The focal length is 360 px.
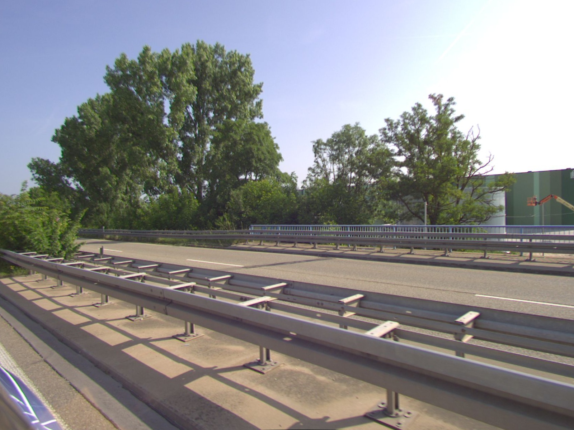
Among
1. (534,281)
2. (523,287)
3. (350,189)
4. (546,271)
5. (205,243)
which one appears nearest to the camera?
(523,287)

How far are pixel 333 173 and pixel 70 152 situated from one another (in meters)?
57.2

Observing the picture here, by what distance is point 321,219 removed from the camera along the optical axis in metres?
24.5

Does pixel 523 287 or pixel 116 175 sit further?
pixel 116 175

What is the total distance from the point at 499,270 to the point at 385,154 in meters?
15.9

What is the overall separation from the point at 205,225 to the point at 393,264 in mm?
21795

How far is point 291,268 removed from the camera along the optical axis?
12.9m

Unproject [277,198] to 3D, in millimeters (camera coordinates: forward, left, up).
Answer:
(26603, 705, 1194)

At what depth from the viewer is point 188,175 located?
44.3 metres

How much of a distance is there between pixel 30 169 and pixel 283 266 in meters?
88.0

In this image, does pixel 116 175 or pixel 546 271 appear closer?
pixel 546 271

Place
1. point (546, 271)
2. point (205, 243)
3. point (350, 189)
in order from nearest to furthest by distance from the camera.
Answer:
point (546, 271), point (205, 243), point (350, 189)

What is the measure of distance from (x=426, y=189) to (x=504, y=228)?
733 cm

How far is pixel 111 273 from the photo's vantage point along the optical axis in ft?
43.5

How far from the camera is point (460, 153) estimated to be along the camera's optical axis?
63.5ft

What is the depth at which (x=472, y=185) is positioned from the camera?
21.4m

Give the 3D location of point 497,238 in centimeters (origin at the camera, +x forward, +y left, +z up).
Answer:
(1158, -700, -77)

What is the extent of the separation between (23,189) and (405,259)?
12691mm

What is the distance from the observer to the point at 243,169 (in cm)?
3208

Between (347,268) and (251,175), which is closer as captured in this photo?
(347,268)

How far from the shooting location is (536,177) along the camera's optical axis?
77.4m

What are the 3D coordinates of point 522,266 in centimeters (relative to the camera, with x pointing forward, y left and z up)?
(1054, -713, -153)

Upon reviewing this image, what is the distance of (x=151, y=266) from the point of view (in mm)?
14854
